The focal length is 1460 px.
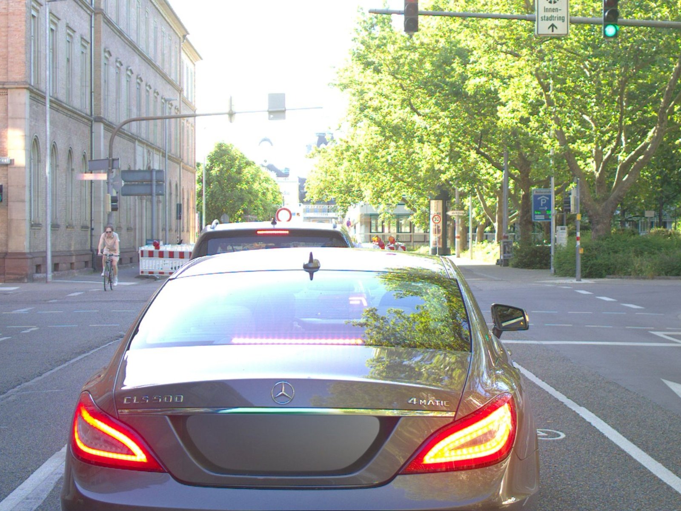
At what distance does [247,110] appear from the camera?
47.9 meters

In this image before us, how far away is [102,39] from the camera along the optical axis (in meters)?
55.7

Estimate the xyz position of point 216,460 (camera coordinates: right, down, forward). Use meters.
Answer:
(-0.42, 0.69, 4.95)

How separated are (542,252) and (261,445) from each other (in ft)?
207

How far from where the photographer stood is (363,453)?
16.4 feet

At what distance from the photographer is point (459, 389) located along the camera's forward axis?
5072mm

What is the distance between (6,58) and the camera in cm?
4431

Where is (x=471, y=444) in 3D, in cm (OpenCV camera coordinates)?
(46, 65, 509)

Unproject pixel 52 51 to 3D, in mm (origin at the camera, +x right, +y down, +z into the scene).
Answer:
(-9252, -6514, 46821)

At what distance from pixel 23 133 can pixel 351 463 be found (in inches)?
1603

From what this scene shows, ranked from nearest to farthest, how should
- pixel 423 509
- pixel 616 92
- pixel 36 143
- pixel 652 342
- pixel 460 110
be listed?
pixel 423 509 < pixel 652 342 < pixel 36 143 < pixel 616 92 < pixel 460 110

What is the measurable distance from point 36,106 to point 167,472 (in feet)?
133

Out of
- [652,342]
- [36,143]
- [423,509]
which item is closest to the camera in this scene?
[423,509]

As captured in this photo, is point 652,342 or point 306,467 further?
point 652,342

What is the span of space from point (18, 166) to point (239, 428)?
40.6m

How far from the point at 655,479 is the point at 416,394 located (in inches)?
180

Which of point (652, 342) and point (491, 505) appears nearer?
point (491, 505)

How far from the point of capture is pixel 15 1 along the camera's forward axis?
4428cm

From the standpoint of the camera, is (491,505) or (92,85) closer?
(491,505)

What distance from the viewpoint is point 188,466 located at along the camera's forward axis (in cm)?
500

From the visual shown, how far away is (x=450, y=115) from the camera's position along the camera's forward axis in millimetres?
67765

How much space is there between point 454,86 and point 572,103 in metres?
12.7

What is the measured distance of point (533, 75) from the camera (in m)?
53.9
